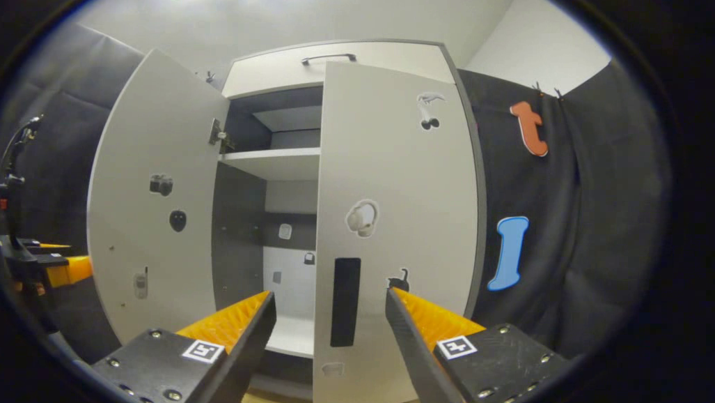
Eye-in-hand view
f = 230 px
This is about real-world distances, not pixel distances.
How far does the spot at pixel (496, 84) sit from the spot at pixel (276, 133)? Don't use digits.
eight hundred forty-four millimetres
Estimate the distance that separates the spot at pixel (253, 226) and the spot at pixel (472, 284). Don't use digits.
five hundred eight millimetres
What is the depth separation between the spot at pixel (218, 328) and the spot at pixel (496, 84), the farther of the two? Don't use digits.
five hundred forty-eight millimetres
How far are the spot at pixel (183, 180) and the spot at pixel (284, 78) from each other? Don't use digits.
two hundred seventy-four millimetres
For the spot at pixel (183, 180) and the spot at pixel (276, 133), whose distance to the camera is larger?
the spot at pixel (276, 133)
